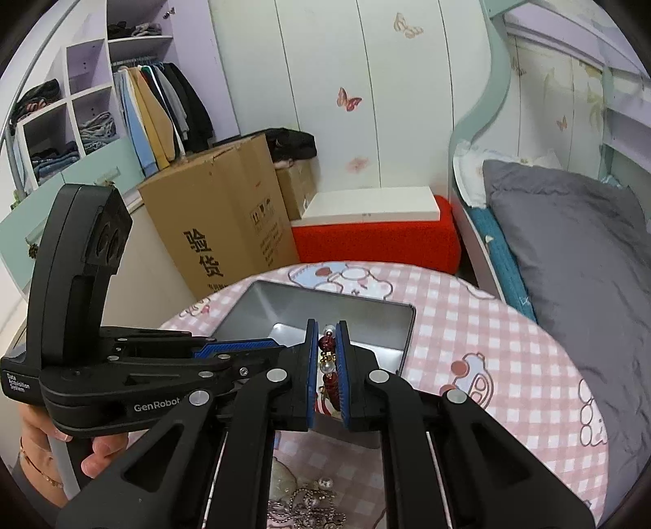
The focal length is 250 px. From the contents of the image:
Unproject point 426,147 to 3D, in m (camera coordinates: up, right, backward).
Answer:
(0.590, 0.511, -1.092)

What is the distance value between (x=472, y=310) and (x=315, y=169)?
4.044ft

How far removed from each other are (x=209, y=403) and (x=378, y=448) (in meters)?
0.146

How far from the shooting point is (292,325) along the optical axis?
25.2 centimetres

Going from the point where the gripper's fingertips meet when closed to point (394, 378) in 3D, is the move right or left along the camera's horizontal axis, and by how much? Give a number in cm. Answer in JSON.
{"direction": "right", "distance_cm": 2.3}

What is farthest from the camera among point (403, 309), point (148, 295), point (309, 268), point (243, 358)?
point (148, 295)

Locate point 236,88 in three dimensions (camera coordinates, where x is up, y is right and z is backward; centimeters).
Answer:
(95.3, -47.2, -105.3)

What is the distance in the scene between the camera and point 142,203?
0.786 metres

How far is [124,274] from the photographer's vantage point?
2.383 ft

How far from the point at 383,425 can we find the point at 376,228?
1.031 meters

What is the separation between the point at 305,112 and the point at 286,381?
131.6cm

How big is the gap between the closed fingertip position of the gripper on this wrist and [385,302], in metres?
0.065

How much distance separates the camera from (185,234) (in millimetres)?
825

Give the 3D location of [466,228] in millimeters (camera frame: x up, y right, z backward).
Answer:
(154, 595, -924)

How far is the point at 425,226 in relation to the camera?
997mm

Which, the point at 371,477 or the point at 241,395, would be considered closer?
the point at 241,395

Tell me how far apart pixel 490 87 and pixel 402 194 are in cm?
75.7

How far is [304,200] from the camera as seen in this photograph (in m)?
1.182

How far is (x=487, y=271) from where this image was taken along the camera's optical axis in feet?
2.279

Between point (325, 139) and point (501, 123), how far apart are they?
0.931m

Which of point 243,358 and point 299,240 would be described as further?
point 299,240

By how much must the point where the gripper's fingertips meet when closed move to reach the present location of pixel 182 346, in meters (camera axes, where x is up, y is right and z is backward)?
(-0.018, -0.096, -0.014)

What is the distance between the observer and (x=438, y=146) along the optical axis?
3.514 feet

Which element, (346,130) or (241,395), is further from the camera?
(346,130)

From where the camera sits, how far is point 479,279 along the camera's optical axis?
2.519 feet

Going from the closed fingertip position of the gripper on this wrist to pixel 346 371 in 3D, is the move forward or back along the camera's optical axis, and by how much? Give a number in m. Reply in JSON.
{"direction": "back", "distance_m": 0.046}

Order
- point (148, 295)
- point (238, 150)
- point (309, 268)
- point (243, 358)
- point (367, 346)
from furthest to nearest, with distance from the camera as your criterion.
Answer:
point (148, 295) > point (238, 150) > point (309, 268) > point (367, 346) > point (243, 358)
